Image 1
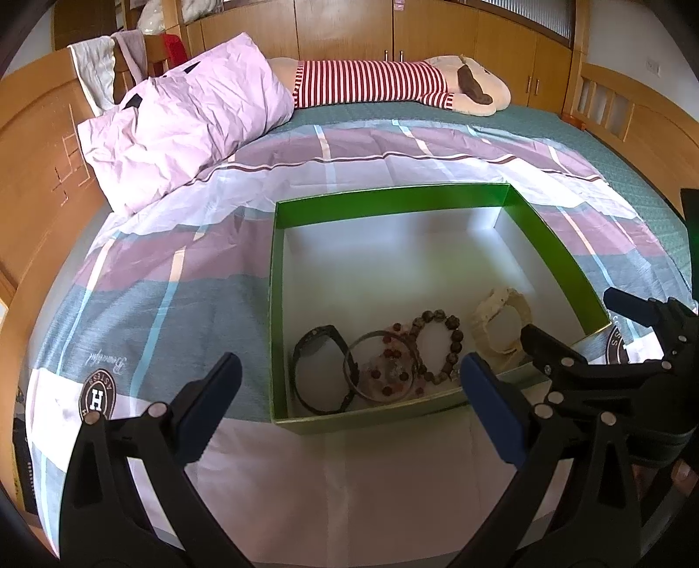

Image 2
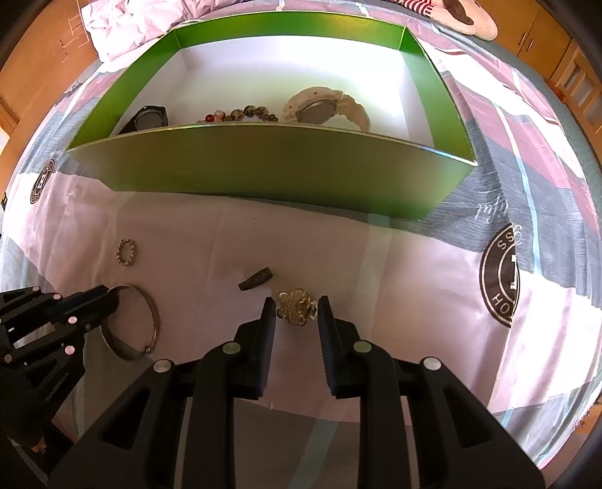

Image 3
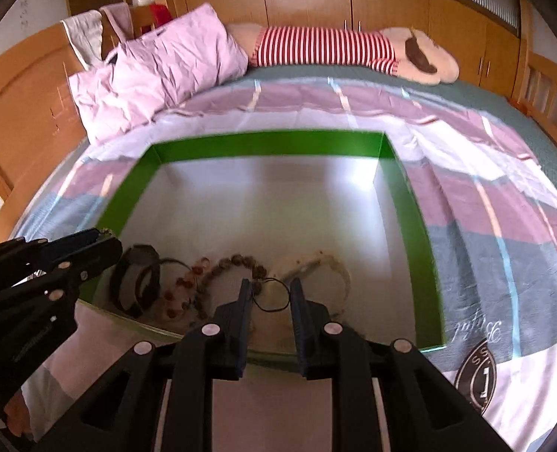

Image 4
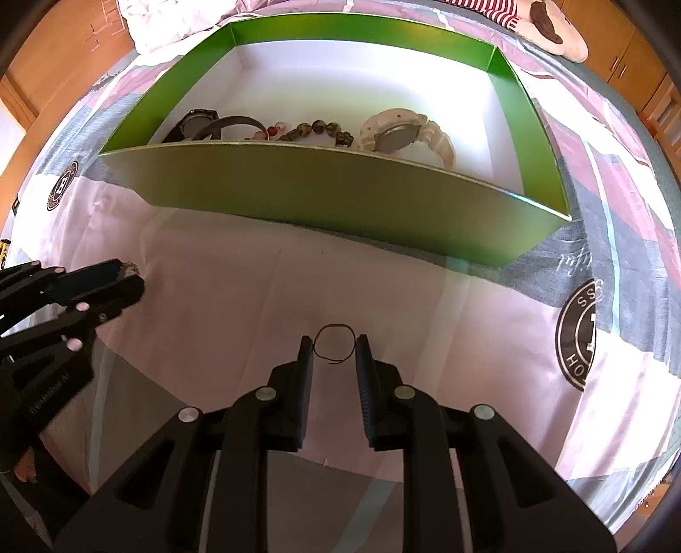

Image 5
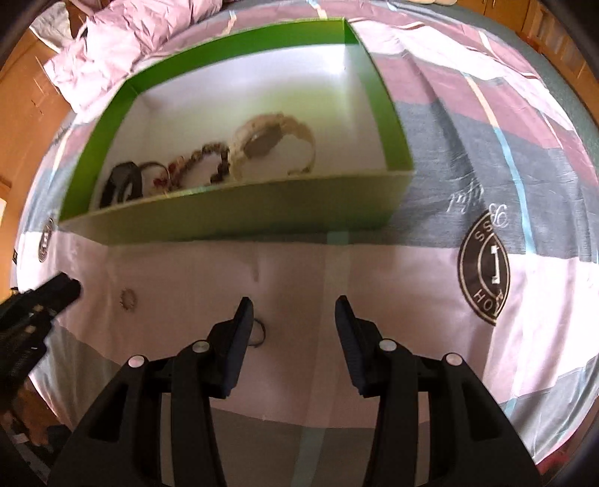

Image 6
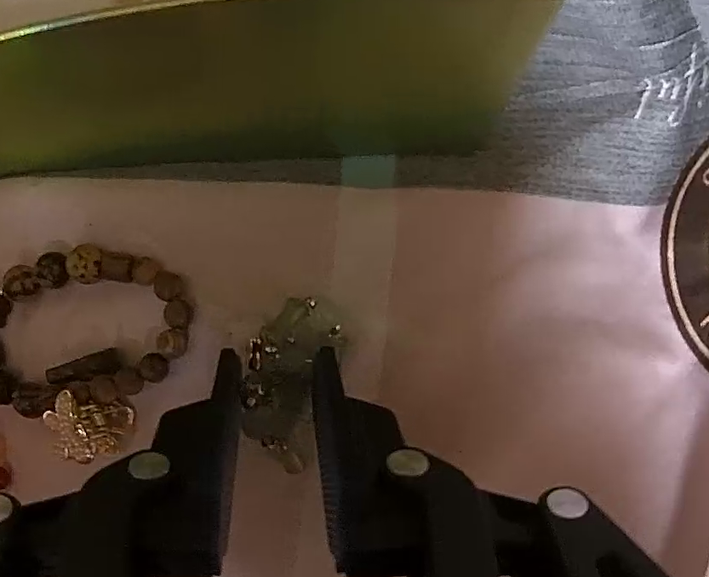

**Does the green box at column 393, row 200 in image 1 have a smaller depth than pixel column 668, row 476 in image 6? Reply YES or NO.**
NO

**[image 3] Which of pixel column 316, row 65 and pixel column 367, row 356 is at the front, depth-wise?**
Pixel column 367, row 356

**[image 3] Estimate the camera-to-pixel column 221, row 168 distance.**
0.266 m

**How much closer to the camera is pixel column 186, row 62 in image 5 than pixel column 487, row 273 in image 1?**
0.097 m

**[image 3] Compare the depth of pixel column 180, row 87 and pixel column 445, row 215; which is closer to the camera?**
Pixel column 445, row 215

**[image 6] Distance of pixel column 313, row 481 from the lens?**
0.133 m

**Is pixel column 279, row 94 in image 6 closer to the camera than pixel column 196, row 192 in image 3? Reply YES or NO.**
YES

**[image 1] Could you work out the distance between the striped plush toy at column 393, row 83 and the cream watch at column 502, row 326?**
0.848 m

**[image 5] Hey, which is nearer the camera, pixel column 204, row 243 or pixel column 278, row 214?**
Pixel column 278, row 214

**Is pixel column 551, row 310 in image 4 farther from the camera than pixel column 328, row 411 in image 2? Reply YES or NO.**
YES

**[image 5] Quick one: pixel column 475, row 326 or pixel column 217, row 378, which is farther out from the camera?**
Pixel column 475, row 326

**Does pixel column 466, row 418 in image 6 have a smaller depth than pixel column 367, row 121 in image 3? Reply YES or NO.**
YES

